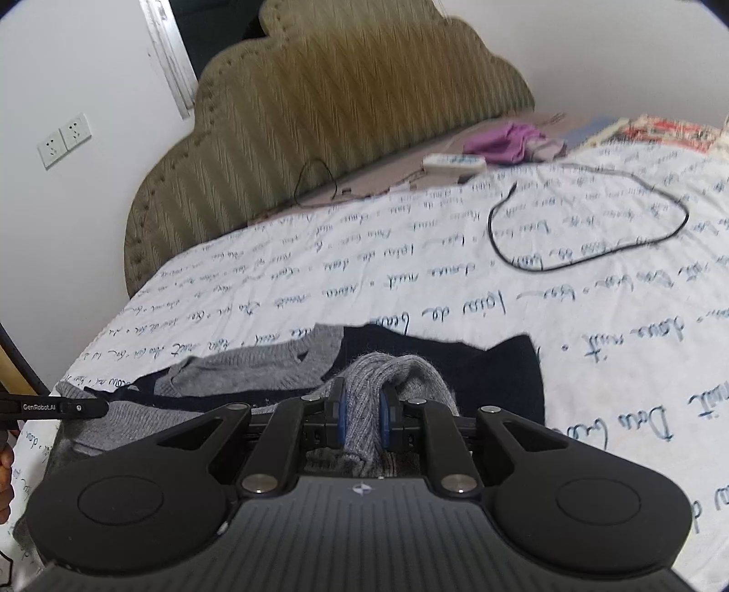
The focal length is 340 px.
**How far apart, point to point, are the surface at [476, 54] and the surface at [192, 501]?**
179.5 cm

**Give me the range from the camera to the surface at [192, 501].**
4.7 cm

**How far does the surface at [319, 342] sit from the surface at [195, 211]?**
76.5 cm

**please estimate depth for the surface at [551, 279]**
26.7 cm

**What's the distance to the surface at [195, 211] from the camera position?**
85.3 cm

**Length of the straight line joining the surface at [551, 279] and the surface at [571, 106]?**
185.4 cm

